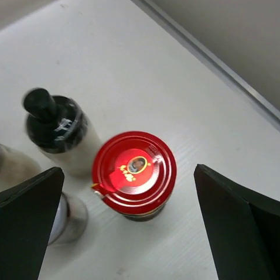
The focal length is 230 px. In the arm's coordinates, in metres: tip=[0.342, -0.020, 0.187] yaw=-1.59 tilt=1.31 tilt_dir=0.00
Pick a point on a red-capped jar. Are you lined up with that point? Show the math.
Red-capped jar: pixel (135, 181)
Where the gripper would land if lowered straight down: (132, 182)
Offset right in the image ≈ 0.001 m
Offset up in the image ≈ 0.000 m
Image right, in the arm's axes = (cos(yaw), sin(yaw)) = (cos(-1.59), sin(-1.59)) = (-0.019, -1.000)
Image up, in the arm's axes = (-sin(yaw), cos(yaw)) = (1.000, -0.019)
Move = offset right × image right + offset up × image up = 0.001 × (-0.019, -1.000) + 0.000 × (1.000, -0.019) = (0.000, -0.001) m
Goal = tip + move = (0.342, -0.020) + (0.000, -0.001) = (0.342, -0.021) m
Length of the move = √(0.000² + (-0.001)²) = 0.001 m
Lined up (within 0.02 m)? 0.001 < 0.02, so yes
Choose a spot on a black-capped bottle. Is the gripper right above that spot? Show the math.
Black-capped bottle: pixel (56, 125)
Where the gripper would land if lowered straight down: (132, 182)
Offset right in the image ≈ -0.074 m
Offset up in the image ≈ 0.062 m
Image right, in the arm's axes = (cos(yaw), sin(yaw)) = (cos(-1.59), sin(-1.59)) = (-0.019, -1.000)
Image up, in the arm's axes = (-sin(yaw), cos(yaw)) = (1.000, -0.019)
Move = offset right × image right + offset up × image up = -0.074 × (-0.019, -1.000) + 0.062 × (1.000, -0.019) = (0.063, 0.073) m
Goal = tip + move = (0.342, -0.020) + (0.063, 0.073) = (0.405, 0.053) m
Length of the move = √(0.063² + 0.073²) = 0.096 m
Lined up (within 0.02 m)? 0.096 ≥ 0.02, so no
